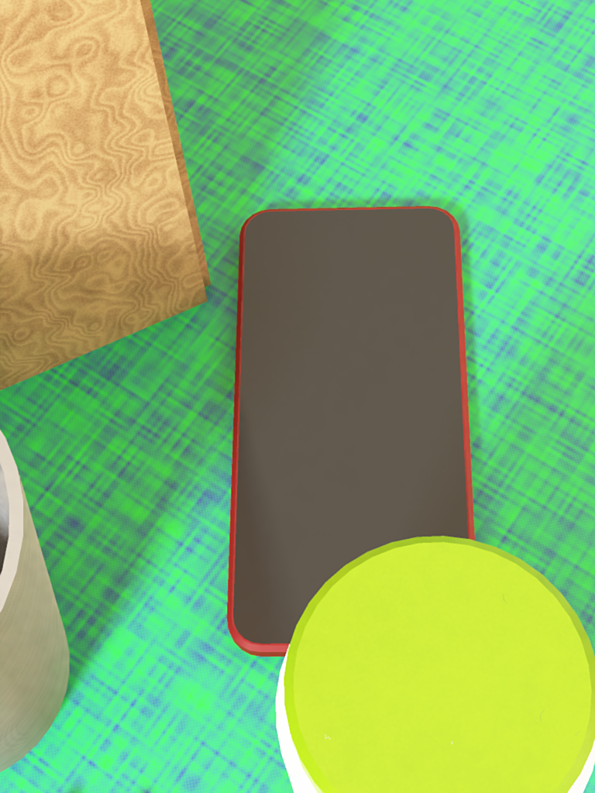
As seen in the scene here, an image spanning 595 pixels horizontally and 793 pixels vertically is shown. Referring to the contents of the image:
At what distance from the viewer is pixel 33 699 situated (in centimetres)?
34.5

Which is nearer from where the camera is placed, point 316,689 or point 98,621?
point 316,689

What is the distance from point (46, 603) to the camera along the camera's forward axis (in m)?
0.328

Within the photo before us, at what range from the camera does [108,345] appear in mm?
434

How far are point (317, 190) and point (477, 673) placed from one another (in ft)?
0.766

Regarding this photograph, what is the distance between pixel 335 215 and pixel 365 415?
0.235ft

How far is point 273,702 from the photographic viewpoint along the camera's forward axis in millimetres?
382

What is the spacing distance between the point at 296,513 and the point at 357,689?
142 mm

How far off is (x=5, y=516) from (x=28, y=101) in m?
0.103

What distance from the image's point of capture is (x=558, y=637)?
0.851 feet

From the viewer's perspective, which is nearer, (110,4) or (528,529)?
(110,4)

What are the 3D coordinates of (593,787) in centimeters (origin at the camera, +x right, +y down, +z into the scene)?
(8.0, 10.6, 36.8)

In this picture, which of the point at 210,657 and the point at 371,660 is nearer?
the point at 371,660

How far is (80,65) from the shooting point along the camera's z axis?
0.322 m

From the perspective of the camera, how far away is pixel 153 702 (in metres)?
0.384

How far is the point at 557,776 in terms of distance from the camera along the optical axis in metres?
0.248

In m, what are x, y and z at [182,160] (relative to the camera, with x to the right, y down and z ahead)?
(-0.032, -0.066, 0.379)

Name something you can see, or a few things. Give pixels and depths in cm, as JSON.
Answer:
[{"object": "phone", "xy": [342, 403], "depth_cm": 41.2}]
